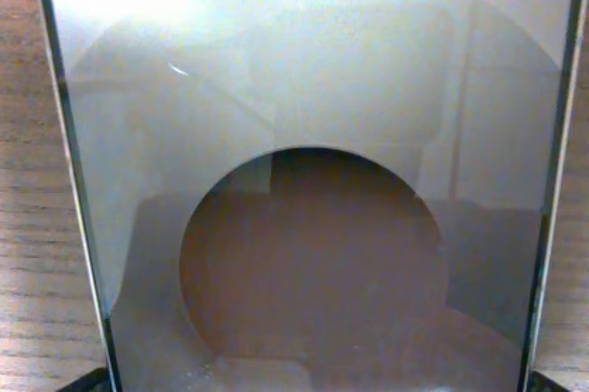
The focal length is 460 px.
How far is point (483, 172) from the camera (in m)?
0.07
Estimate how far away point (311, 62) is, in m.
0.07
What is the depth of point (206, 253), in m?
0.08
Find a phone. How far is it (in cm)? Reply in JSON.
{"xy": [317, 123], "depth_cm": 7.0}
